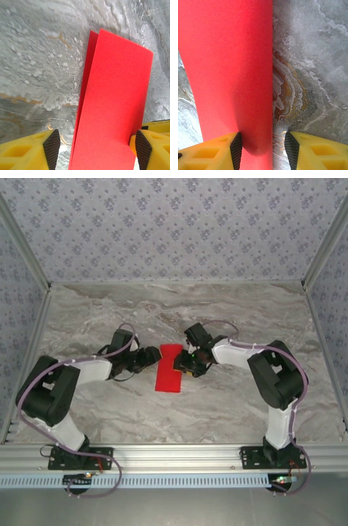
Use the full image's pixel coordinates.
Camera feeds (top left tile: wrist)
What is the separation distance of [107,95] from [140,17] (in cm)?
11.7

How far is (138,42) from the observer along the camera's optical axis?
0.174 meters

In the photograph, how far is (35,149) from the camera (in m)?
0.067

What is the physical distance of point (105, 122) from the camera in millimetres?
134

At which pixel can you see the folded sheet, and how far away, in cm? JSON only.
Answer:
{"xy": [115, 102], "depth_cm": 13.6}

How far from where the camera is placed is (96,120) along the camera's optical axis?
5.11 inches

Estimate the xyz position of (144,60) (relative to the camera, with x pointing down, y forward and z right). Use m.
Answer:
(-0.027, 0.146, 0.065)

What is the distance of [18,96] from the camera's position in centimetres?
9.1

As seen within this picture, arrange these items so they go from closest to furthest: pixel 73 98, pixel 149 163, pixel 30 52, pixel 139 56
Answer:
pixel 149 163 < pixel 30 52 < pixel 73 98 < pixel 139 56

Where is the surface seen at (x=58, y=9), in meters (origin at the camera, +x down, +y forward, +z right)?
(-0.055, 0.103, -0.019)

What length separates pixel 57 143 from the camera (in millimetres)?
97

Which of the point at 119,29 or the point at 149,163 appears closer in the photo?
the point at 149,163

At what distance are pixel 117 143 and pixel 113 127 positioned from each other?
0.020 metres

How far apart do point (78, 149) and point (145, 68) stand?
108mm

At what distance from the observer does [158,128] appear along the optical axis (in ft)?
0.574

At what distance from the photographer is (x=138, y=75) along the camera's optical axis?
14.5cm

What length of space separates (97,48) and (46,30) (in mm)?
46

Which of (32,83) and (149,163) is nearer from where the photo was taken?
(149,163)
